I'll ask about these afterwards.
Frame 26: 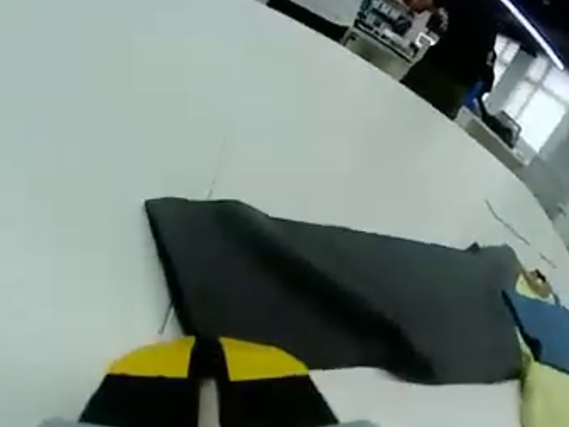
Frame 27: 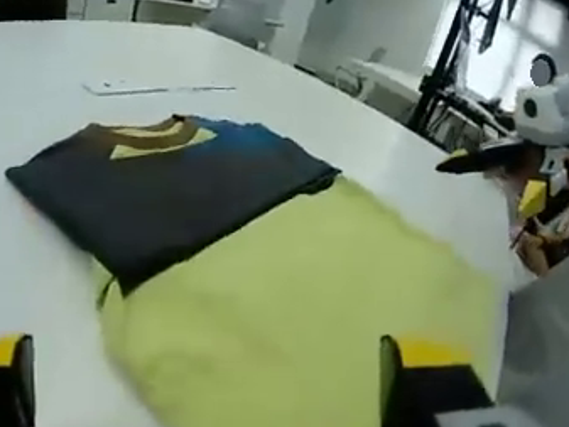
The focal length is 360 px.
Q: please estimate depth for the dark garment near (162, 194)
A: 275 mm
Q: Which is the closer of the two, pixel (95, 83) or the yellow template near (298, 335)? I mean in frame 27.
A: The yellow template near (298, 335)
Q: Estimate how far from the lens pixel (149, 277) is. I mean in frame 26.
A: 131 mm
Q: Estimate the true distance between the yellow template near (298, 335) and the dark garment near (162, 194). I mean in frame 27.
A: 152 mm
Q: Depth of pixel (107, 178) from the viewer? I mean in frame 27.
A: 264 mm
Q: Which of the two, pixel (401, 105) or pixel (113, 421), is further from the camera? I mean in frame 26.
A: Pixel (401, 105)
